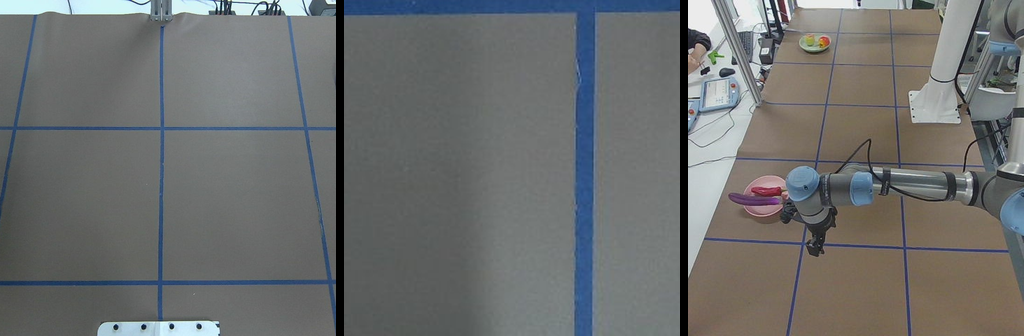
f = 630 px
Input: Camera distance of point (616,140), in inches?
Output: 14 inches
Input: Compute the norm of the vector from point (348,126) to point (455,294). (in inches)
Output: 4 inches
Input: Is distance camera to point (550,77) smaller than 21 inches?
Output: yes
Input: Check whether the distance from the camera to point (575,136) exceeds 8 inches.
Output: yes
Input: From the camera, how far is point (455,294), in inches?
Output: 14 inches
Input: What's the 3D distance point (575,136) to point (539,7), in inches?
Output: 3 inches
